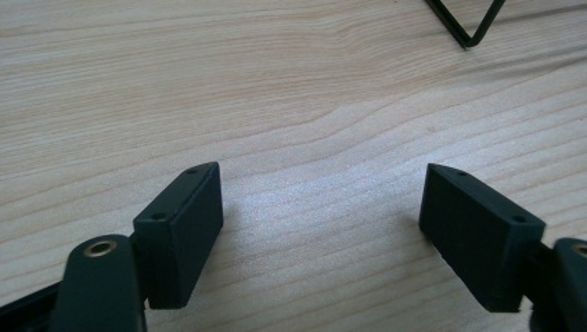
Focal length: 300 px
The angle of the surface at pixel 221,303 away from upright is 90 deg.
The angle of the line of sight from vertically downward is 29 deg.
